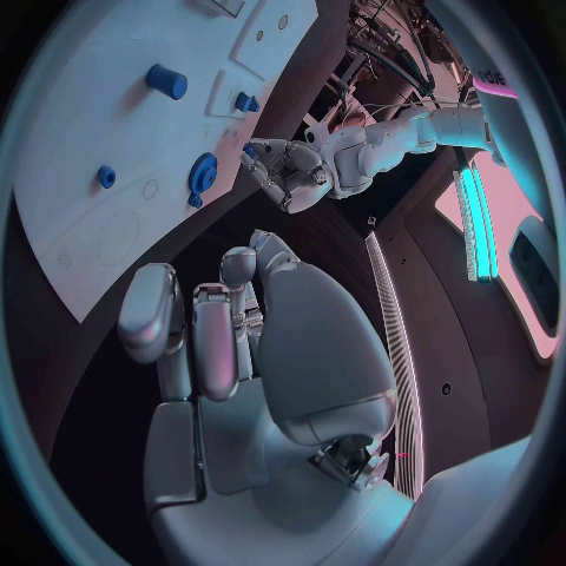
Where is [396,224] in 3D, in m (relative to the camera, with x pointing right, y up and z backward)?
(2.098, 0.818, -2.281)

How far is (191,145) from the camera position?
0.166m

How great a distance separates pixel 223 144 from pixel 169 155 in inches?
4.72

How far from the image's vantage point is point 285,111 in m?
0.358

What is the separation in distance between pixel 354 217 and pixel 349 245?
3.086 feet

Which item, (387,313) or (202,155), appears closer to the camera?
(202,155)

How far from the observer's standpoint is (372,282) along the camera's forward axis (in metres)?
2.135

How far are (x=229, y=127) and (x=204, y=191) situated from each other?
0.360 feet

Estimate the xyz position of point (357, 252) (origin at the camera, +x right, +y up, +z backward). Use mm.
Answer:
(1207, 356, -2219)

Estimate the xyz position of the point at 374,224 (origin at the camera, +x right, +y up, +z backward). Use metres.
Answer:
(1.894, 0.911, -2.719)

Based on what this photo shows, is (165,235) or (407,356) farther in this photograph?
(407,356)

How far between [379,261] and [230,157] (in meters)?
2.789

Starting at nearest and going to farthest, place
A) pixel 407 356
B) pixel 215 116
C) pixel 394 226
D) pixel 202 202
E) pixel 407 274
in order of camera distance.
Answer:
pixel 215 116 < pixel 202 202 < pixel 407 356 < pixel 407 274 < pixel 394 226

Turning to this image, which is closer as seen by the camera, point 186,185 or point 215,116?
point 215,116

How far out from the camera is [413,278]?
1701 mm

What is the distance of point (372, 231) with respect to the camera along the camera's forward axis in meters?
2.792

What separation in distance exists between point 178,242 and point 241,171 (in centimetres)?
22.0

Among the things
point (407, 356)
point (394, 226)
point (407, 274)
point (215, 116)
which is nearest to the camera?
point (215, 116)

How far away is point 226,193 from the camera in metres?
0.388

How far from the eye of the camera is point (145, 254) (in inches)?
7.75

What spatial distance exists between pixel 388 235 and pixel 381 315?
4.184ft

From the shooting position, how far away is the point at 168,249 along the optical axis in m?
0.261

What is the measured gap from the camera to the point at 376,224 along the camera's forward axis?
2.710 metres
